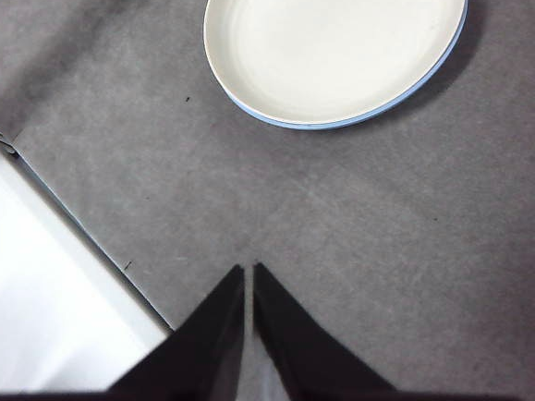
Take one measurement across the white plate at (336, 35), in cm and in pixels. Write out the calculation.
Physical size ≈ 19.6 cm
Opposite edges: (204, 43), (455, 43)
Apparent size = 455 − 204 = 251 px
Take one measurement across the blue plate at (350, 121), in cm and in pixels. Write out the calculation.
Physical size ≈ 19.7 cm
Opposite edges: (203, 43), (455, 43)
Apparent size = 455 − 203 = 252 px
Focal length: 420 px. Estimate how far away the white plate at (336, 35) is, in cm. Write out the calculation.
Distance = focal length × physical size / apparent size = 420 × 19.6 / 251 = 32.8 cm
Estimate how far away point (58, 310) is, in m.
0.357
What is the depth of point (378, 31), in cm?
32.8
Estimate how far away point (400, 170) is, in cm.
29.3
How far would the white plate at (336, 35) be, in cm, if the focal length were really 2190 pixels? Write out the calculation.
Distance = focal length × physical size / apparent size = 2190 × 19.6 / 251 = 171.0 cm
